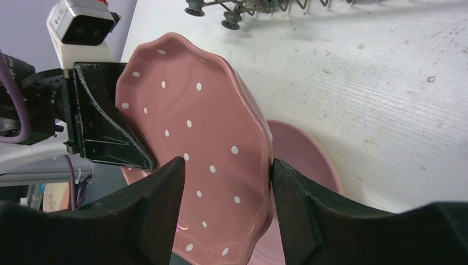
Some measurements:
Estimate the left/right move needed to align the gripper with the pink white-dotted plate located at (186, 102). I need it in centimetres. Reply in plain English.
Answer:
Probably 3.4 centimetres left.
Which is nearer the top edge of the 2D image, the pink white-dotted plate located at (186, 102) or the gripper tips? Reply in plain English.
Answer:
The pink white-dotted plate located at (186, 102) is closer to the top edge than the gripper tips.
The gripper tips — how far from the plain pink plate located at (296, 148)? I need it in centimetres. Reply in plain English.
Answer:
About 16.3 centimetres.
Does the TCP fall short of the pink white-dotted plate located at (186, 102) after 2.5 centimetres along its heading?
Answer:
yes
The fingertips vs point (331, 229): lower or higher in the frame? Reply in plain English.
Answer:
In the frame, the fingertips appear higher than point (331, 229).
